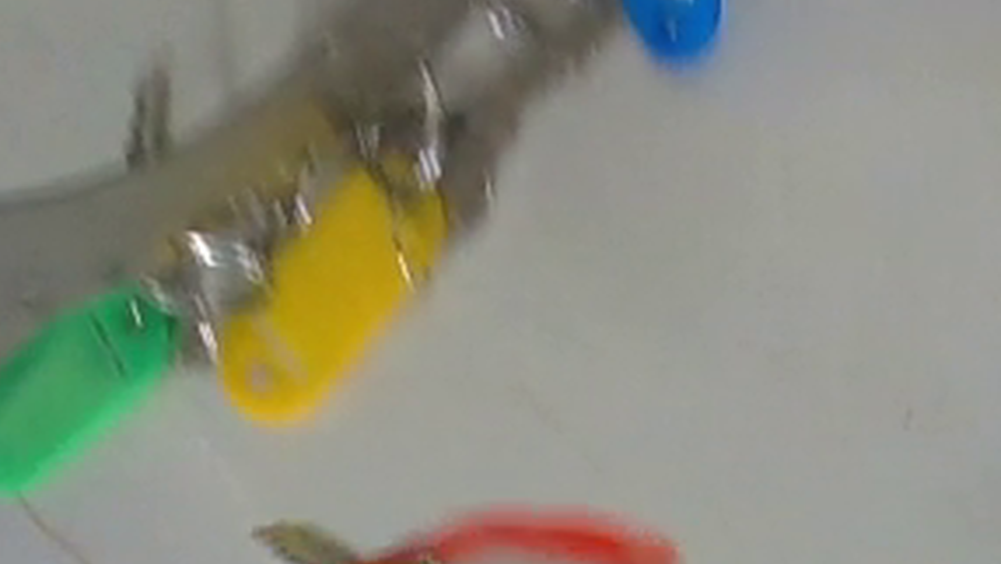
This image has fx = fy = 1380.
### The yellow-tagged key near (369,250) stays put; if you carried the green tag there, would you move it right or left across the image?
Right.

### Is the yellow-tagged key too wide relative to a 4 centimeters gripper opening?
No.

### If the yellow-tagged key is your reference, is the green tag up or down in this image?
Down.

